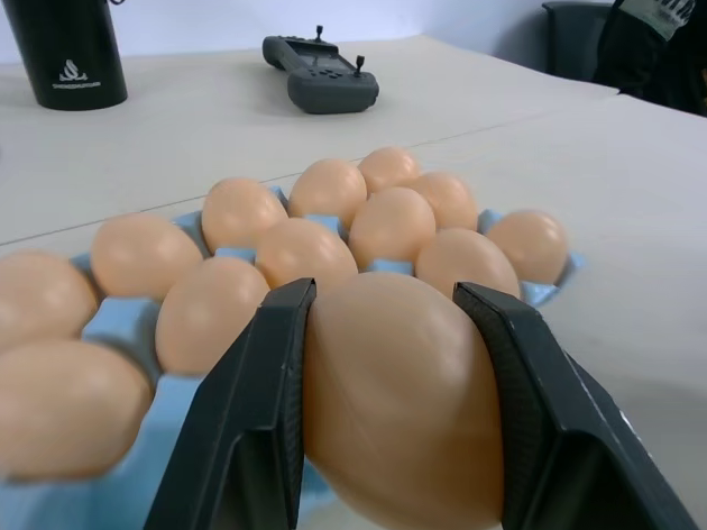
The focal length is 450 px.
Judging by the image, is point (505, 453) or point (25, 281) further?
point (25, 281)

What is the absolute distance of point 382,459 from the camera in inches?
2.72

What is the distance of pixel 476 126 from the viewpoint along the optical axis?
45.0cm

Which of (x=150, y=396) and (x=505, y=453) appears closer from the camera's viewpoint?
(x=505, y=453)

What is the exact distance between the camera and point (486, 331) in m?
0.082

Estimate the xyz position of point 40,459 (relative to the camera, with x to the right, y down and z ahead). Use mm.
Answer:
(-84, 53, 117)

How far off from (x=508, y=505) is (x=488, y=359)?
0.023 meters

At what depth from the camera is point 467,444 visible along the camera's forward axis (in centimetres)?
6.9

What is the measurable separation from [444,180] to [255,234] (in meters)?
0.108

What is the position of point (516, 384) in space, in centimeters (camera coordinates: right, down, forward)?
(2.5, 1.8, 6.7)

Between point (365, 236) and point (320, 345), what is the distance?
130 millimetres

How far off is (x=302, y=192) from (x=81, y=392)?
13.9 cm

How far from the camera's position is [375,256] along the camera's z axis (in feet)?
0.667

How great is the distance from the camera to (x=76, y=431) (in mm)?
121

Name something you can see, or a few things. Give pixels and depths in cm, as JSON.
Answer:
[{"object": "smooth pale tan-orange egg", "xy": [401, 402], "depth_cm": 7.0}, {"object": "light blue moulded egg carton", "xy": [121, 322], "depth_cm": 15.3}]

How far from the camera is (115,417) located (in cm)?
12.7

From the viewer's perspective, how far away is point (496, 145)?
41.6 cm

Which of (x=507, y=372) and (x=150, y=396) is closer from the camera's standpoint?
(x=507, y=372)
